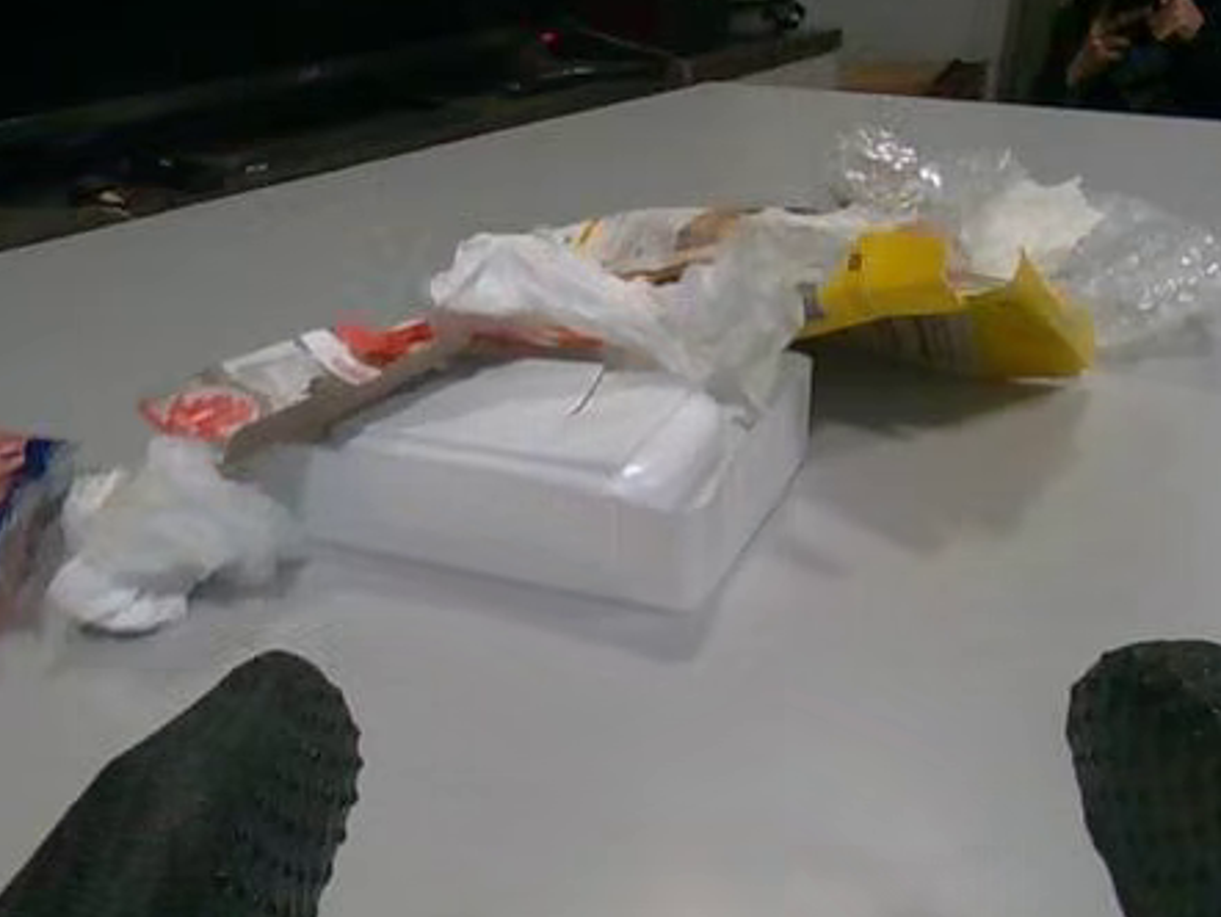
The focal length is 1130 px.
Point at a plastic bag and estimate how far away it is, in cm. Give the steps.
Location: (161, 528)
Edge pixels: (53, 577), (259, 490)
Size in the image = sqrt((259 - 53)**2 + (577 - 490)**2) = 224 px
Actual size ~ 5.5 cm
Depth = focal length * actual size / size in the image = 1130 * 5.5 / 224 = 27.7 cm
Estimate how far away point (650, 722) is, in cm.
24.5
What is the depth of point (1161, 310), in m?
0.40
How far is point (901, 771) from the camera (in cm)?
22.6
